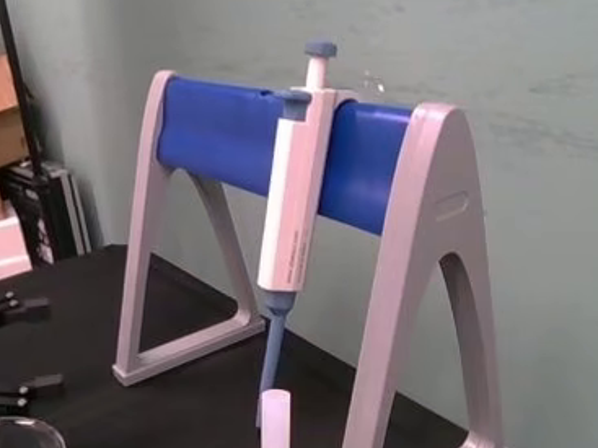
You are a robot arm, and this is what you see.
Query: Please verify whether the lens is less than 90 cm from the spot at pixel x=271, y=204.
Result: yes
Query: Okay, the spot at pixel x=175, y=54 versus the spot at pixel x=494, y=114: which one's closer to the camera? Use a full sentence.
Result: In the depth comparison of the spot at pixel x=175, y=54 and the spot at pixel x=494, y=114, the closer one is the spot at pixel x=494, y=114.
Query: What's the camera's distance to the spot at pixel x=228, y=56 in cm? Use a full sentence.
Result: The estimated depth of the spot at pixel x=228, y=56 from the camera is 105.5 cm.
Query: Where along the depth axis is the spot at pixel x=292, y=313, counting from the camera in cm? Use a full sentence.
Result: Looking through the camera, the spot at pixel x=292, y=313 is about 111.2 cm away.
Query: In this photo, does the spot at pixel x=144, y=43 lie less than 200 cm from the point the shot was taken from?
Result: yes
